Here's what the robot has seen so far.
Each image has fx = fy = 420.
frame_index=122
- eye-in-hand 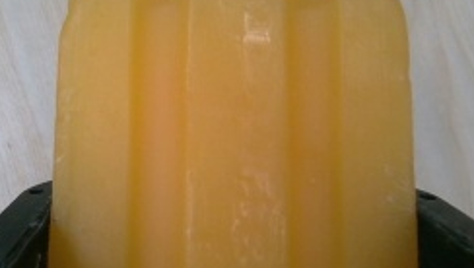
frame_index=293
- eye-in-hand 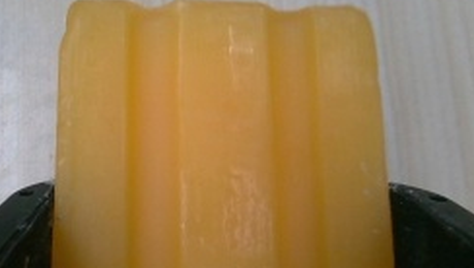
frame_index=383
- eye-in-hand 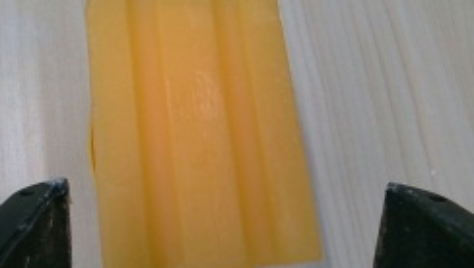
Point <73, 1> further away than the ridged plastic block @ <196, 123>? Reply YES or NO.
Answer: YES.
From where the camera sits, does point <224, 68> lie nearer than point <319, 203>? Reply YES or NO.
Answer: YES.
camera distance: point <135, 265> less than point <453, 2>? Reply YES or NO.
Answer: YES.
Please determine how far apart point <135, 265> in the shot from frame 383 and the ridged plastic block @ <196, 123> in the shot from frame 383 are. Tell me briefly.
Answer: They're about 5.0 centimeters apart.
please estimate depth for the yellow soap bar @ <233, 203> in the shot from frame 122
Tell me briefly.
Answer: It's 7.4 centimeters away.
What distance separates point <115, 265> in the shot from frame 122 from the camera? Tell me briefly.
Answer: About 7.1 centimeters from the camera.
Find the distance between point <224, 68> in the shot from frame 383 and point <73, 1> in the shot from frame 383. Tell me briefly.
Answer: That's roughly 13.7 centimeters.
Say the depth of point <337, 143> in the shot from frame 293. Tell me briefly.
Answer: Roughly 8.3 centimeters.
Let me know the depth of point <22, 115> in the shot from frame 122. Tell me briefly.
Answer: Close to 14.5 centimeters.
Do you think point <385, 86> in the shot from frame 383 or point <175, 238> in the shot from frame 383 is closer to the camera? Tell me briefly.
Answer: That's point <175, 238> in the shot from frame 383.
